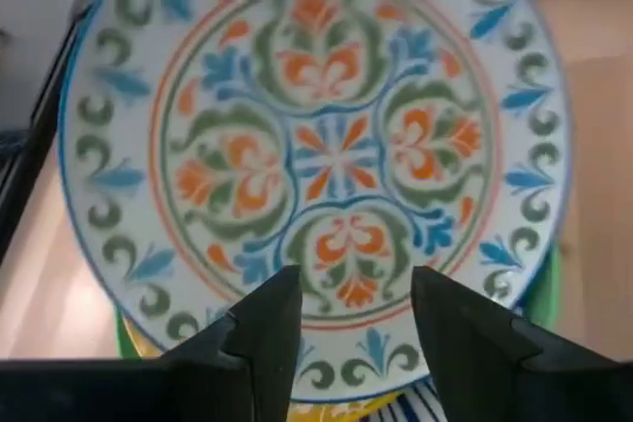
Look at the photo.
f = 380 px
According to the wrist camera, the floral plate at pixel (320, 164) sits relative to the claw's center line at 1.9 centimetres up.
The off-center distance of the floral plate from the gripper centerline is 1.2 centimetres to the left.
